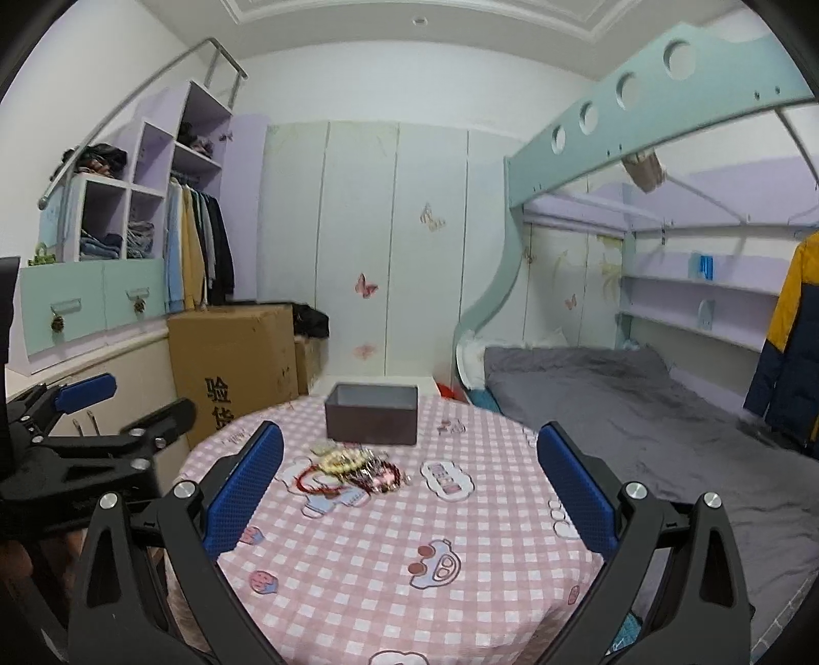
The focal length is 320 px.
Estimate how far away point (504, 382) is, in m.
1.284
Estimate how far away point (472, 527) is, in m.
0.292
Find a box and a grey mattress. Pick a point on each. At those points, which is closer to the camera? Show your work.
Box: pixel (372, 421), depth ≈ 45.8 cm
Grey mattress: pixel (615, 389), depth ≈ 113.7 cm
Depths: 45.8 < 113.7
Closer to the camera: box
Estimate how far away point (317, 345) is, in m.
1.622
